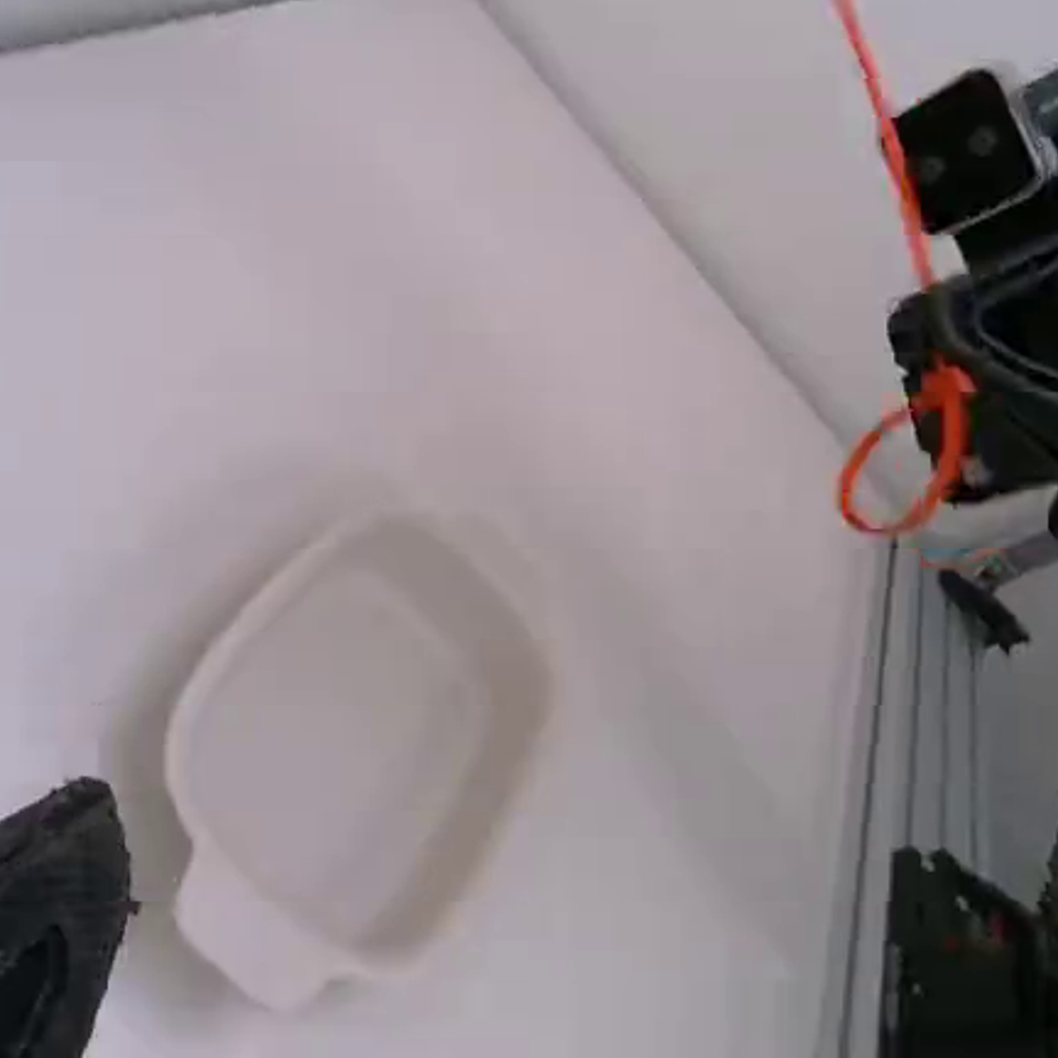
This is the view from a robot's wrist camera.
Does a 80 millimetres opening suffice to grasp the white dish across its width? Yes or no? no
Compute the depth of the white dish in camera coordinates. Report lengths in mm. 418
